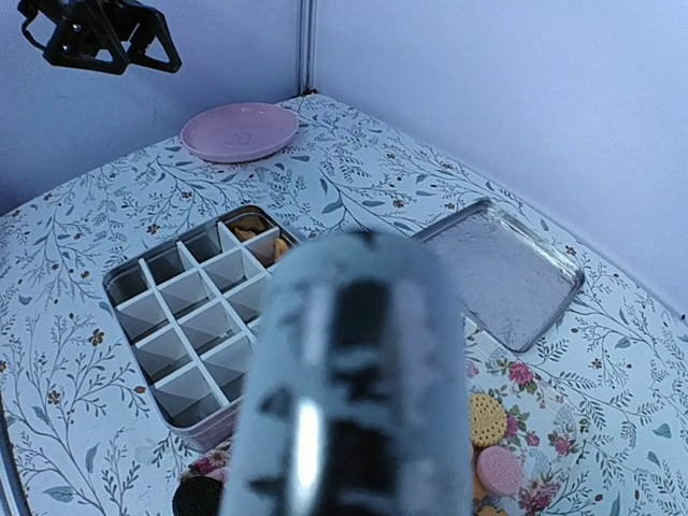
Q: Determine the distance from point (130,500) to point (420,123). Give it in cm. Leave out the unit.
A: 67.3
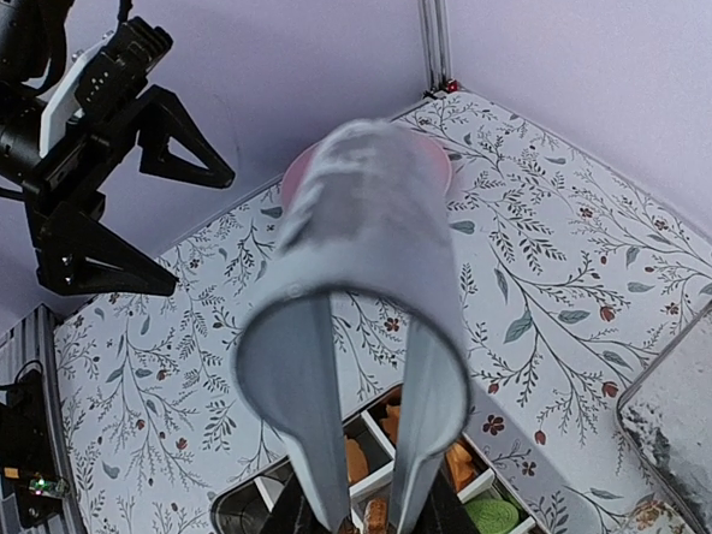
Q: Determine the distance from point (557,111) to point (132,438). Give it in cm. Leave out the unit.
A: 63.3
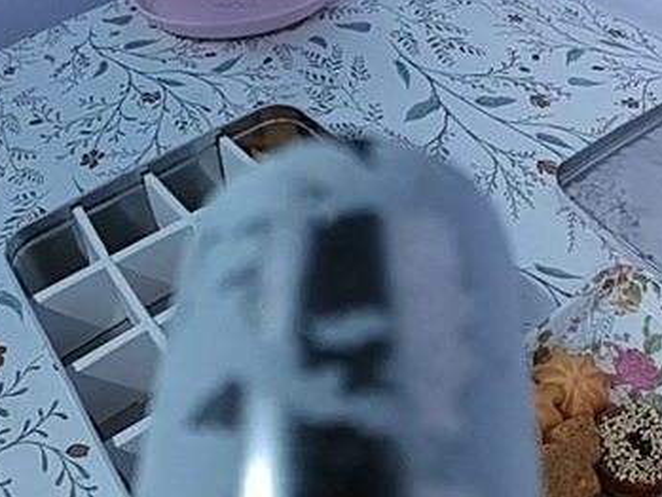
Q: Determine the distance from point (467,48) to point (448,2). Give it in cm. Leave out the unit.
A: 8.2
